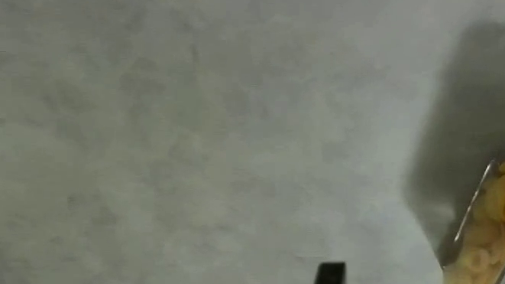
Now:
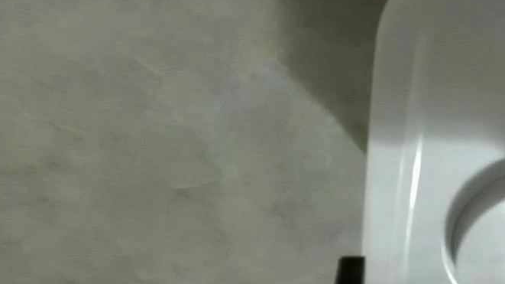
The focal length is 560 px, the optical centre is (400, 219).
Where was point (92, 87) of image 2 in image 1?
[267, 193]
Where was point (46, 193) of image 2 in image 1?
[210, 242]
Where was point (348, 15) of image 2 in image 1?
[438, 189]
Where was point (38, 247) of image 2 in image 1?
[190, 271]
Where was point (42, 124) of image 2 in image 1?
[225, 205]
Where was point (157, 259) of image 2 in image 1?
out of view
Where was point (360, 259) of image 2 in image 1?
on the gripper
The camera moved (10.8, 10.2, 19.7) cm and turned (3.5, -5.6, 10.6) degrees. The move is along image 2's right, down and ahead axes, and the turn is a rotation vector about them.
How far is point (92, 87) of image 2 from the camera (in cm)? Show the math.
In image 1: (267, 193)
Lens distortion: small
Without the rotation = (267, 193) rotated by (-3.5, 5.6, -10.6) degrees = (324, 247)
Shift in x = 324 - 92 = 232 px
Pixels from centre = 324 - 400 = -76 px
Depth = (focal length · move right - pixels from centre · move ahead) / shift = (560 · 10.8 - (-76) · 19.7) / 232 = (6048 - (-1497.2)) / 232 = 7545.2 / 232 = 32.5 cm
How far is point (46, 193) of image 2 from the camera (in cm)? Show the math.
In image 1: (210, 242)
Lens distortion: small
Without the rotation = (210, 242) rotated by (-3.5, 5.6, -10.6) degrees = (278, 304)
Shift in x = 278 - 46 = 232 px
Pixels from centre = 278 - 400 = -122 px
Depth = (focal length · move right - pixels from centre · move ahead) / shift = (560 · 10.8 - (-122) · 19.7) / 232 = (6048 - (-2403.4)) / 232 = 8451.4 / 232 = 36.4 cm
